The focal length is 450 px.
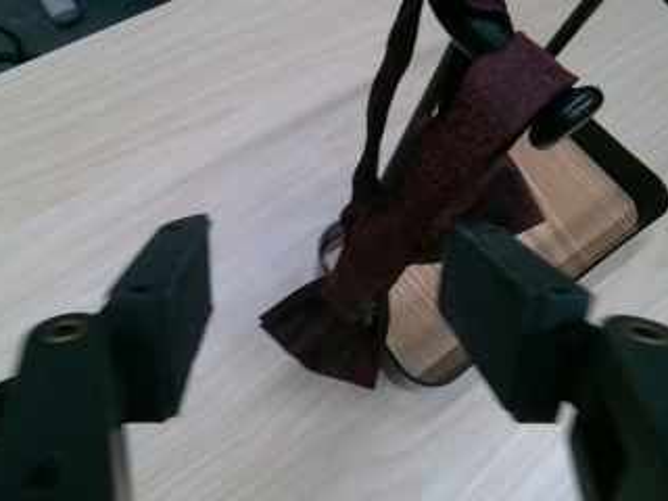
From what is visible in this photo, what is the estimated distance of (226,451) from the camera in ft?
0.73

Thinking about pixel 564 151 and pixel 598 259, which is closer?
pixel 598 259

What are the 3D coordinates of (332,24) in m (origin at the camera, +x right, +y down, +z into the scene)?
(-0.002, -0.173, 0.346)

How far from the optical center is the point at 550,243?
282 mm

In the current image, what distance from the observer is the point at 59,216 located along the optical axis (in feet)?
0.85

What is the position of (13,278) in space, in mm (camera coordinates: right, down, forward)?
(-183, 16, 243)

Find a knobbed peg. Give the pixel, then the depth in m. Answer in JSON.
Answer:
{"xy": [566, 109], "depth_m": 0.086}

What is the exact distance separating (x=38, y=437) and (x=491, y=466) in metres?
0.24

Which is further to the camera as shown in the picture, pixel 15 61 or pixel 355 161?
pixel 15 61

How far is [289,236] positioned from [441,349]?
10.8 cm

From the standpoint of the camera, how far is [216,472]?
0.22m

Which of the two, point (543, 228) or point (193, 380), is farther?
point (543, 228)

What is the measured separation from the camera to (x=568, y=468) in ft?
0.80

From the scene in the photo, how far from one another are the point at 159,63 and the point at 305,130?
118mm

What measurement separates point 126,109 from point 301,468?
24.9cm

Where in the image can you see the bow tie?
(418, 220)

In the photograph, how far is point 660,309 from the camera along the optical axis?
28.5 centimetres

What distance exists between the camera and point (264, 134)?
300 mm

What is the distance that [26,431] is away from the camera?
0.171 ft
